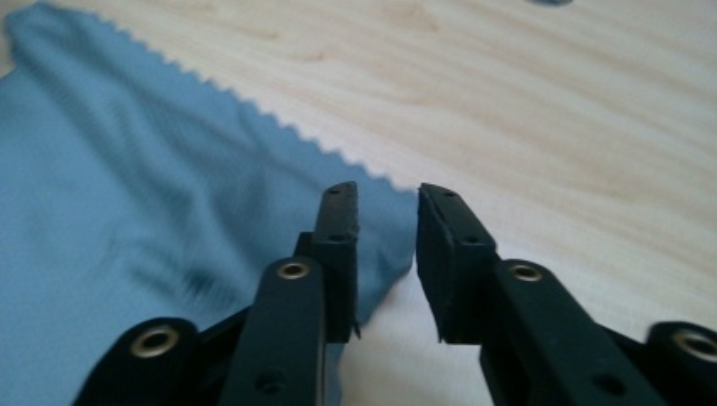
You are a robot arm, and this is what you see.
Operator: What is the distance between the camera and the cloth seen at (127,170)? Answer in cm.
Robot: 17.0
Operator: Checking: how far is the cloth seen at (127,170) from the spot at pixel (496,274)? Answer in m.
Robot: 0.170
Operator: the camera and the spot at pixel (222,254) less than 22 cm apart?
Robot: yes
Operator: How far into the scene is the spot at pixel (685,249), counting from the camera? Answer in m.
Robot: 0.168
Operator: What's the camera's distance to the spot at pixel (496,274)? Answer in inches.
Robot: 2.8
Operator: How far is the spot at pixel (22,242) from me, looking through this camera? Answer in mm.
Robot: 151
